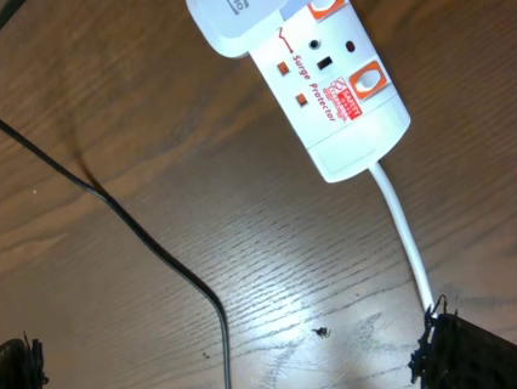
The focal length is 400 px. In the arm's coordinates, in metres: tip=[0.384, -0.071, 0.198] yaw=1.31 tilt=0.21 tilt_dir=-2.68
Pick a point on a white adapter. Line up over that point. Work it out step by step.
White adapter: at (302, 37)
Going straight down, the gripper lands at: (258, 190)
Error right in the image ≈ 0.025 m
Error up in the image ≈ 0.101 m
Image right, in the arm's axes = (cos(yaw), sin(yaw)) = (cos(1.31), sin(1.31)) = (0.258, 0.966)
Image up, in the arm's axes = (-sin(yaw), cos(yaw)) = (-0.966, 0.258)
Move = error right * image right + error up * image up = 0.025 * (0.258, 0.966) + 0.101 * (-0.966, 0.258) = (-0.091, 0.050) m
Target = tip + move = (0.384, -0.071) + (-0.091, 0.050) = (0.293, -0.021) m
Distance to move = sqrt((-0.091)^2 + 0.050^2) = 0.104 m
Lined up to begin with (within 0.02 m)? 0.104 >= 0.02, so no
